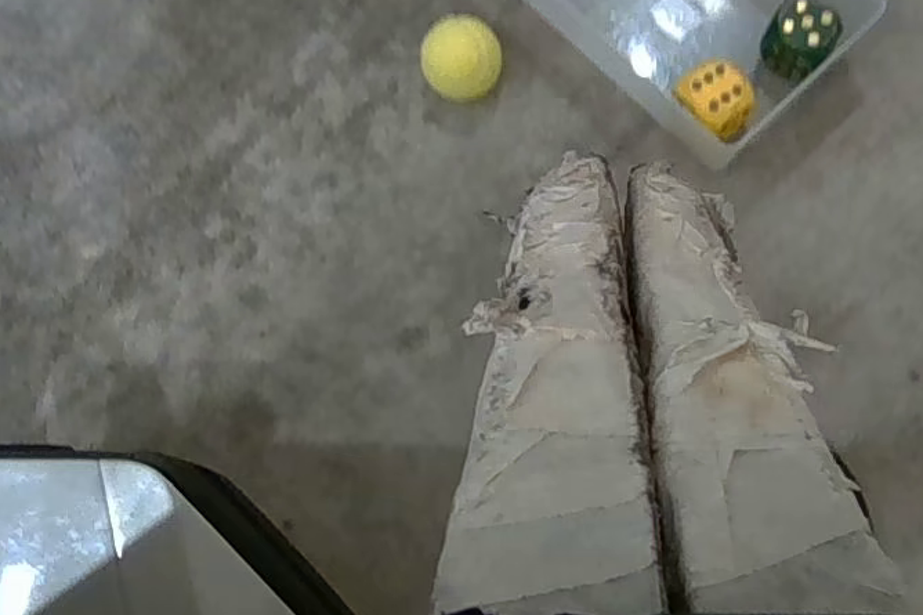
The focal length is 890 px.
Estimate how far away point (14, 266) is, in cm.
72.7
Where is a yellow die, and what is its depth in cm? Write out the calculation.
Pixel: (713, 87)
Endpoints: (694, 69), (746, 122)
Span in the image = sqrt((746 - 694)^2 + (122 - 69)^2) = 74 px
Actual span ≈ 5.7 cm
Depth = focal length * actual span / span in the image = 890 * 5.7 / 74 = 68.6 cm
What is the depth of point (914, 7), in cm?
75.5
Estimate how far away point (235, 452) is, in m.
0.676
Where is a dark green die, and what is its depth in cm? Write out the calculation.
Pixel: (799, 39)
Endpoints: (780, 75), (819, 3)
Span in the image = sqrt((819 - 780)^2 + (75 - 3)^2) = 82 px
Actual span ≈ 6.1 cm
Depth = focal length * actual span / span in the image = 890 * 6.1 / 82 = 66.2 cm
